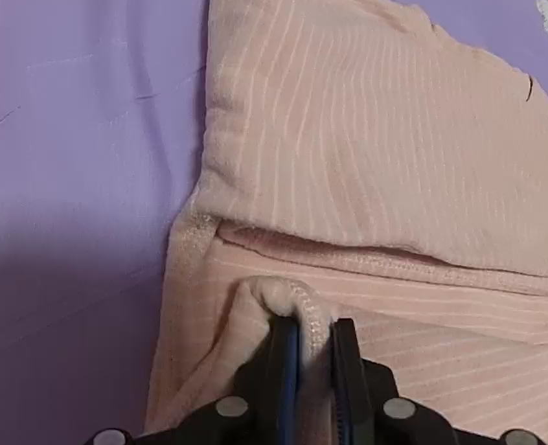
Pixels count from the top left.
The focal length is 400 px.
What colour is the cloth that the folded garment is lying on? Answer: The cloth underneath is purple.
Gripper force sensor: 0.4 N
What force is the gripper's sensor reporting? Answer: 0.4 N
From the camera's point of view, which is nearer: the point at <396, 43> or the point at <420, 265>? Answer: the point at <420, 265>
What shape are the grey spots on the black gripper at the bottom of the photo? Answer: The grey spots are round.
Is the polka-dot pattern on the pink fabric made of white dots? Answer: No dots; it has thin pale stripes.
